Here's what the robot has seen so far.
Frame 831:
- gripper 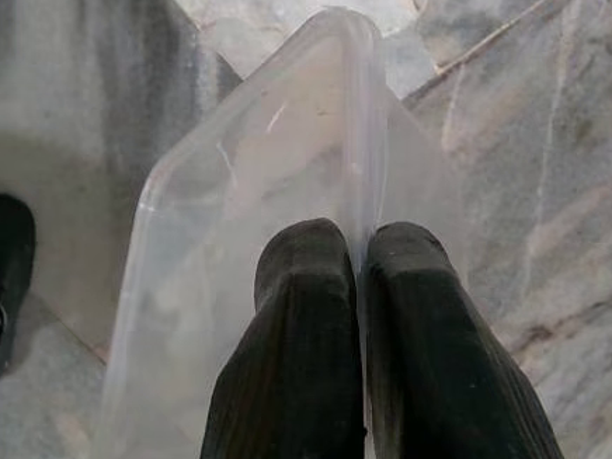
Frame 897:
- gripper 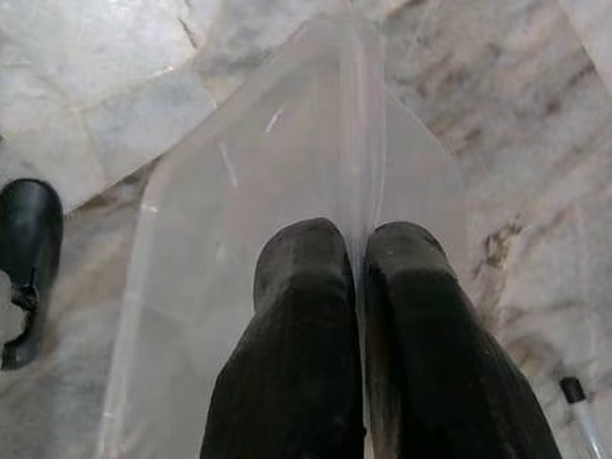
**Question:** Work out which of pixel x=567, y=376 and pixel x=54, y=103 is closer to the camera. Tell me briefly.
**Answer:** Going with pixel x=54, y=103.

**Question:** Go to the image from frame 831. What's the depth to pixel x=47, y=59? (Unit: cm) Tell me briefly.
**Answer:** I'd estimate 57.8cm.

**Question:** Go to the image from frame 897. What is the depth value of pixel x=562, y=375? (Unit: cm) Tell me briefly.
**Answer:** About 81.3cm.

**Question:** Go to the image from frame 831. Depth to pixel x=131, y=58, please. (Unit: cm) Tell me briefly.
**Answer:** The depth is 59.6cm.

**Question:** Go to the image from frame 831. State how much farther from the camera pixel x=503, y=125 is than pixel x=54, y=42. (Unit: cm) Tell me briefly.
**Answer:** Depth difference is 13.4cm.

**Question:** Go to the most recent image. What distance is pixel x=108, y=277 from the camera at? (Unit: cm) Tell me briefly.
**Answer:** It's about 62.0cm away.

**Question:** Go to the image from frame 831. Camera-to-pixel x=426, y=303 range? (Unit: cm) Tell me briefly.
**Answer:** Maybe 6.7cm.

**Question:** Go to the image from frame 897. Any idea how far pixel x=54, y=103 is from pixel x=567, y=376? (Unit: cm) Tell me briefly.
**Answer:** Around 76.3cm.

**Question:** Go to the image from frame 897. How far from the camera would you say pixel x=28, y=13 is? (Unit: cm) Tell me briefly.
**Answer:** Close to 57.6cm.

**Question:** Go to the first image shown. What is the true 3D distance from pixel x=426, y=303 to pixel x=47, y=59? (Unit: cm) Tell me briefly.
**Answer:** That's roughly 61.2cm.

